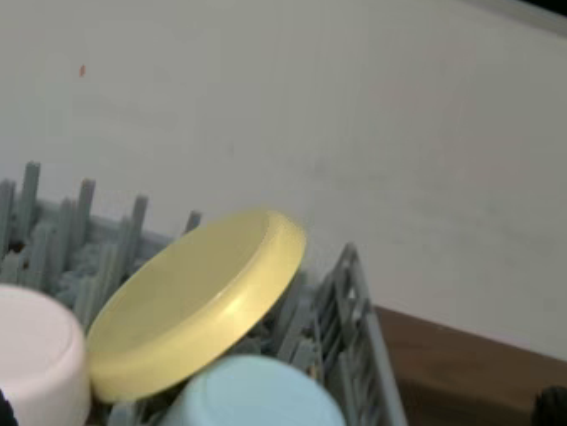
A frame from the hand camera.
the point at column 226, row 85 ↔ the point at column 162, row 381 distance (cm) = 37
more remote of the point at column 226, row 85 and the point at column 302, row 324 = point at column 226, row 85
estimated depth of the point at column 273, row 329 (cm) = 51
camera-to-point at column 162, row 381 distance (cm) = 31
the point at column 485, row 196 z-depth (cm) = 63
the point at column 450, row 196 depth from viewpoint (cm) = 63
dist the point at column 273, row 329 to the point at column 485, row 196 (cm) = 30
